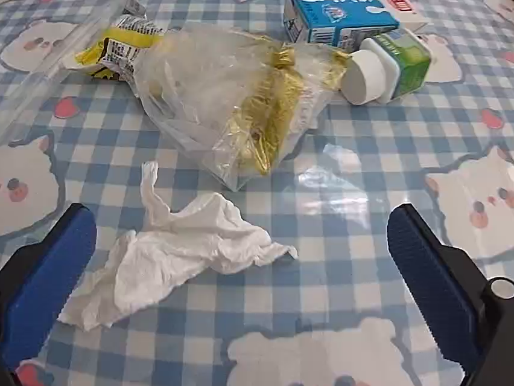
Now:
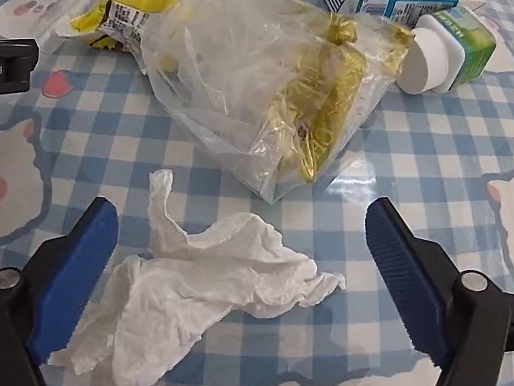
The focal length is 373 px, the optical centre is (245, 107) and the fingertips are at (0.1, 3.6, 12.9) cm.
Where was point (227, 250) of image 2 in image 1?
[199, 220]
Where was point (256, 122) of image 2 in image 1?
[221, 129]
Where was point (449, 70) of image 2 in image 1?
[387, 84]
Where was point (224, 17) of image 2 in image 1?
[195, 51]
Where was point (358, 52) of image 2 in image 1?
[298, 73]
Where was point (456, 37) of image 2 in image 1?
[392, 55]
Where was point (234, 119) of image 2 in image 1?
[204, 127]
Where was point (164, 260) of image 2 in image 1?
[154, 232]
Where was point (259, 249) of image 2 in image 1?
[222, 220]
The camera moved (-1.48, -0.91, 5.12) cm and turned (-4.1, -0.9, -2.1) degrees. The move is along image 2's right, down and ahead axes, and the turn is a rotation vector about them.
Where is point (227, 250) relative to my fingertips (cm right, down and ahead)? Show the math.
In image 1: (199, 220)
Lens distortion: small
Corrected for the turn = (199, 220) rotated by (4.1, 0.9, 2.1) degrees = (202, 190)
Shift in y = 190 − 250 = -60 px
Pixels from centre = 190 − 107 = 83 px
Depth = (focal length × move down − pixels from centre × move ahead) ÷ shift = (373 × (-0.91) − 83 × 5.12) ÷ (-60) = (-339.43 − 424.96) ÷ (-60) = -764.39 ÷ (-60) = 12.7 cm
Right of the camera ≈ -0.6 cm
Down from the camera ≈ 5.1 cm
From the fingertips = (right, down, depth) − fingertips = (-0.6, 5.1, 12.7) − (0.1, 3.6, 12.9) = (-0.7, 1.5, -0.2) cm
If I closed now, would that point be between the fingertips? maybe
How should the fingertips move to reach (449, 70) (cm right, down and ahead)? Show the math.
In image 1: (387, 84)
Lens distortion: too large to triangulate
Depth ≈ 19.5 cm
Right of the camera ≈ 12.0 cm
Down from the camera ≈ -2.1 cm
From the fingertips = (right, down, depth) − fingertips = (12.0, -2.1, 19.5) − (0.1, 3.6, 12.9) = (11.9, -5.7, 6.6) cm
If I closed now, would that point be between the fingertips? no
